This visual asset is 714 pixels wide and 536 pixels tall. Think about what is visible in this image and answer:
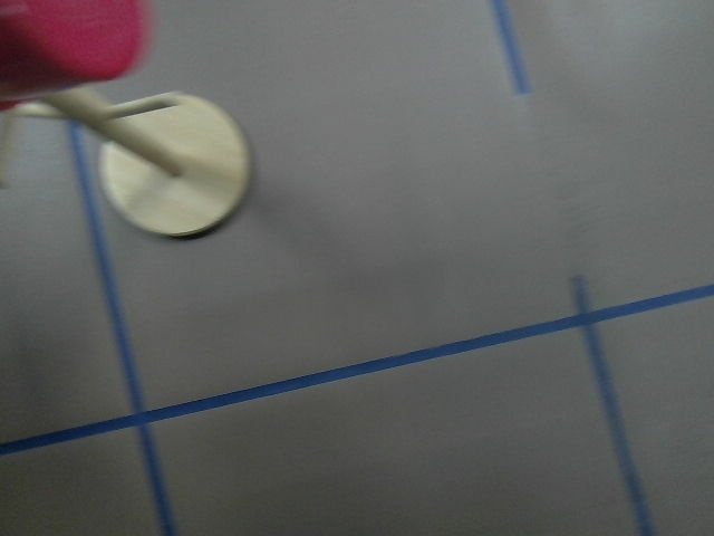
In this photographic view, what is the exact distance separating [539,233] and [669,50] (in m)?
0.201

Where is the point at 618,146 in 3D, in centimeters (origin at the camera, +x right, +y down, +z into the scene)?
(22.8, -10.9, 45.4)

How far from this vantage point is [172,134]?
45.0 cm

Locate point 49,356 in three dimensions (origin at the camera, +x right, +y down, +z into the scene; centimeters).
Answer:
(-26.9, 7.5, 45.2)

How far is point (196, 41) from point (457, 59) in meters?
0.234

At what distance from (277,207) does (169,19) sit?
19.7 cm

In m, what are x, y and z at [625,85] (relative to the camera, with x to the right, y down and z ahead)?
(0.236, -0.164, 0.456)

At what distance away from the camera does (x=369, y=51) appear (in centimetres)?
46.2

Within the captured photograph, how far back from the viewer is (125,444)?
448 millimetres

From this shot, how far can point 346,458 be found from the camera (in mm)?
444

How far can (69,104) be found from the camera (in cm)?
28.6

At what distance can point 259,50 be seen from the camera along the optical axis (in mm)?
463

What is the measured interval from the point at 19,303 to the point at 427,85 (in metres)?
0.408

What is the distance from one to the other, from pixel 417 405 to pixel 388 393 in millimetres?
27

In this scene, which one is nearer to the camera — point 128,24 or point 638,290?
point 128,24

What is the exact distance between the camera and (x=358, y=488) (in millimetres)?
442

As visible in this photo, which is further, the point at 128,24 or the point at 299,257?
the point at 299,257

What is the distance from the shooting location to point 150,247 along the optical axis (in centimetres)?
45.6

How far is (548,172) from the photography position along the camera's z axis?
0.454m

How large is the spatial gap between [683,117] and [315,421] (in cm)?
41.7

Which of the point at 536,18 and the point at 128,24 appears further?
the point at 536,18
